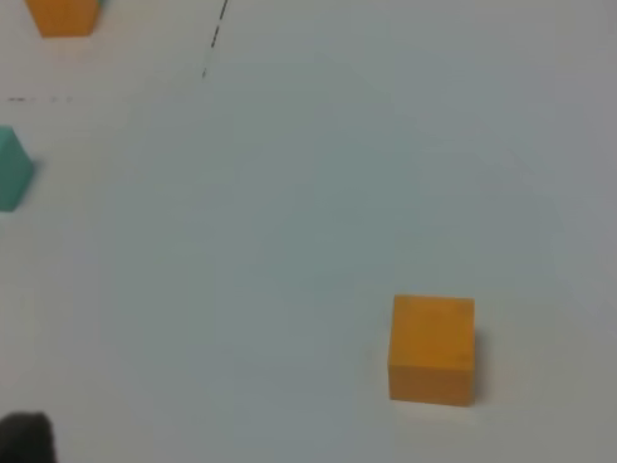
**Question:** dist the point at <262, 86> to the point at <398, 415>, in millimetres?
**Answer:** 275

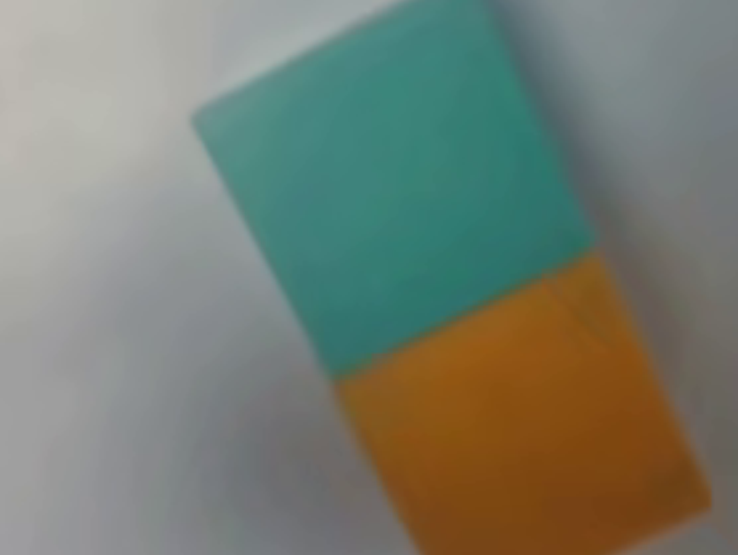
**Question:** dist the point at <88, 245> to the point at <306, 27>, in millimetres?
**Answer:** 46

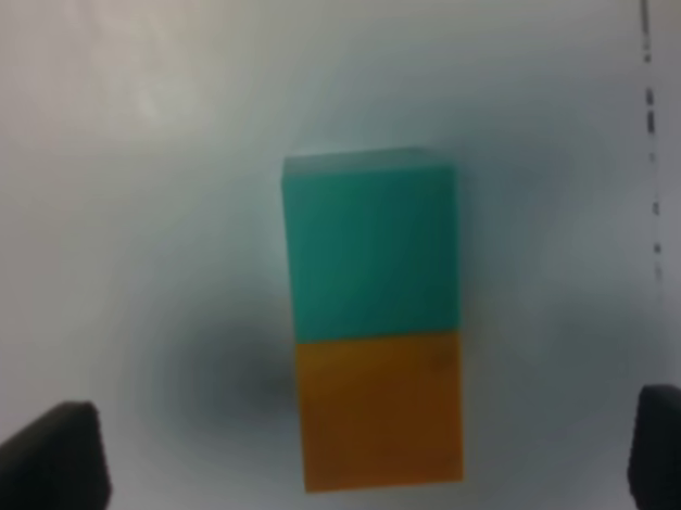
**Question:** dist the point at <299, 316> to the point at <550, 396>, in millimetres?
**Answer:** 101

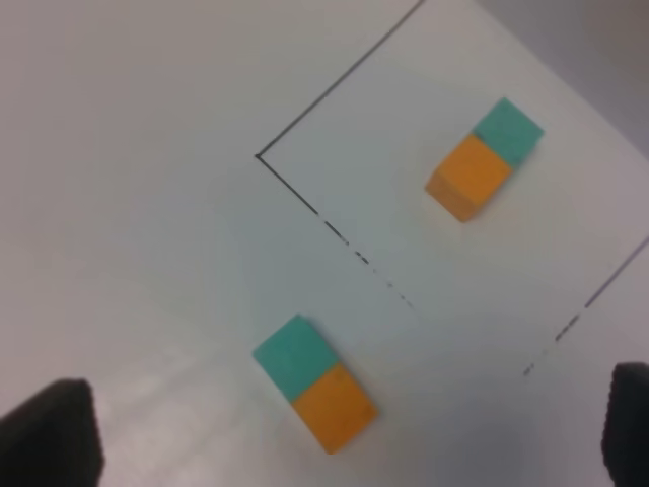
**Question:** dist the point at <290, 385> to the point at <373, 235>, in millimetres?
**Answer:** 132

